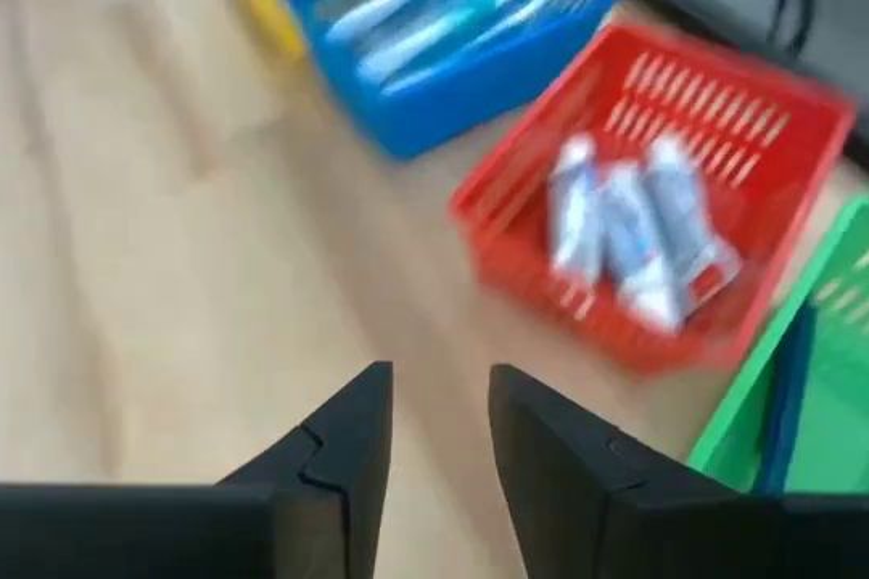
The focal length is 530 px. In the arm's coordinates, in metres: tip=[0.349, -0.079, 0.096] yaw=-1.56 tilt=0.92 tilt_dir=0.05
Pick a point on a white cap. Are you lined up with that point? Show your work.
White cap: at (578, 147)
Going straight down, the gripper lands at: (441, 490)
Gap right in the picture ≈ 0.072 m
Gap up in the picture ≈ 0.155 m
Picture right, in the arm's axes = (cos(yaw), sin(yaw)) = (cos(-1.56), sin(-1.56)) = (0.011, -1.000)
Picture up, in the arm's axes = (-sin(yaw), cos(yaw)) = (1.000, 0.011)
Move = gap right * picture right + gap up * picture up = 0.072 * (0.011, -1.000) + 0.155 * (1.000, 0.011) = (0.156, -0.070) m
New position = tip + move = (0.349, -0.079) + (0.156, -0.070) = (0.505, -0.149) m
Length of the move = sqrt(0.156^2 + (-0.070)^2) = 0.171 m
Lined up (within 0.02 m)? 0.171 >= 0.02, so no
